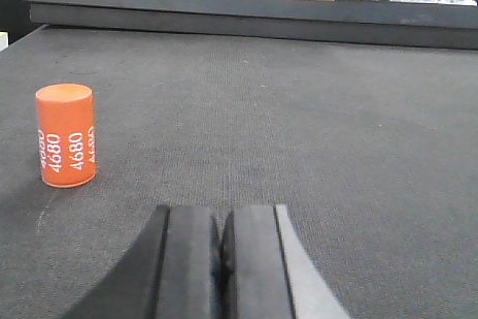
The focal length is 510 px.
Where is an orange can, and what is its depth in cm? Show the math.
Location: (64, 105)
Edge pixels: (63, 83), (70, 186)
Apparent size = √((70 − 63)² + (186 − 83)²) = 103 px
True size ≈ 8.6 cm
Depth = focal length × true size ÷ apparent size = 510 × 8.6 ÷ 103 = 42.6 cm
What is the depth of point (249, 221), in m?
0.101
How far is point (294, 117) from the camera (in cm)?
60.7
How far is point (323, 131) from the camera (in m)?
0.572
